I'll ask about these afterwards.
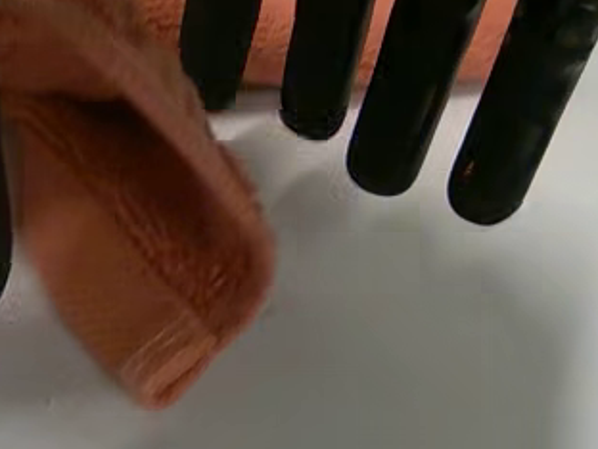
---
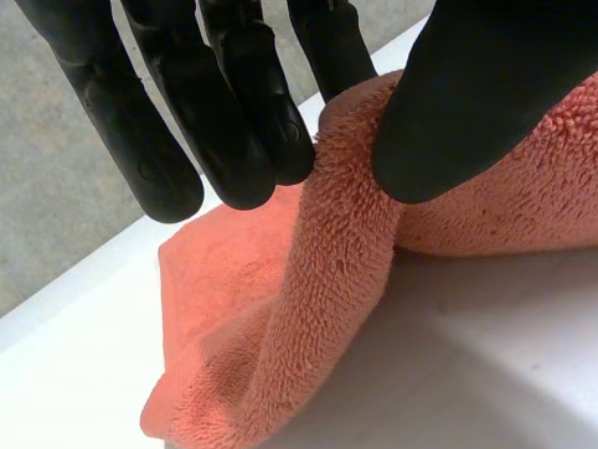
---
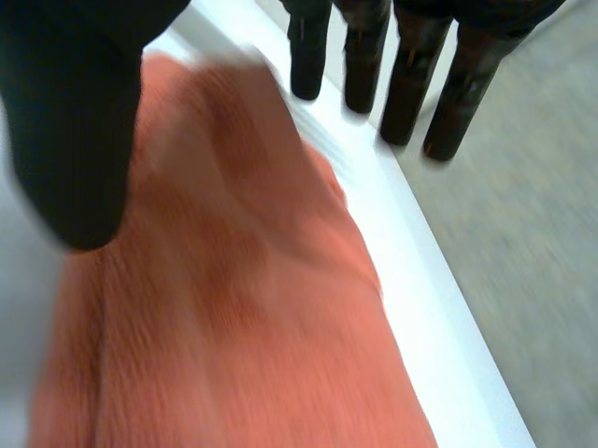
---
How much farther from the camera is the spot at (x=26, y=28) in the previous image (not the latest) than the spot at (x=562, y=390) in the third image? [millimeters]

91

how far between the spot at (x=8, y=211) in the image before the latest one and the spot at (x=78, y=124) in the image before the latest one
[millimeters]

141

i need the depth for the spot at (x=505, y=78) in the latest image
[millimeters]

721

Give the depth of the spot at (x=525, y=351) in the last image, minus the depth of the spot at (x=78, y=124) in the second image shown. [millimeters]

-94

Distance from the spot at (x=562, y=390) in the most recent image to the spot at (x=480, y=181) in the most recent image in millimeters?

352

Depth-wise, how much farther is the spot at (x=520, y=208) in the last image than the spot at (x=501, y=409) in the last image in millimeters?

149

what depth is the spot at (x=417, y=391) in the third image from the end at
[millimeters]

217

